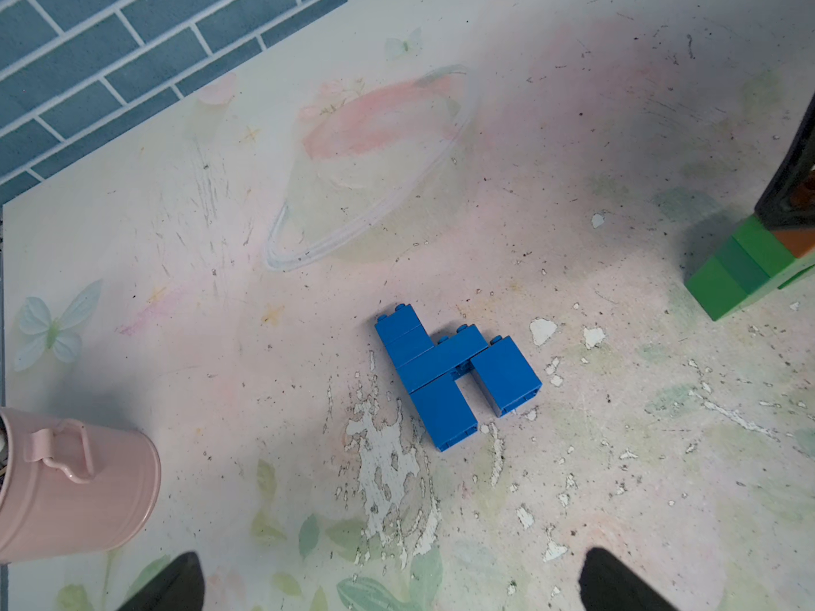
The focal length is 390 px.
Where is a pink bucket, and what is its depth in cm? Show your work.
Position in the image: (81, 485)
Opposite edges: (5, 408), (30, 559)
Size in pixels = √((30 − 5)² + (559 − 408)²) = 153 px
True size ≈ 9.3 cm
Depth = focal length × true size / size in pixels = 390 × 9.3 / 153 = 23.7 cm
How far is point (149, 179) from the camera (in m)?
0.442
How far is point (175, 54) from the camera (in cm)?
45.7
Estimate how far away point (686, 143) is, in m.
0.312
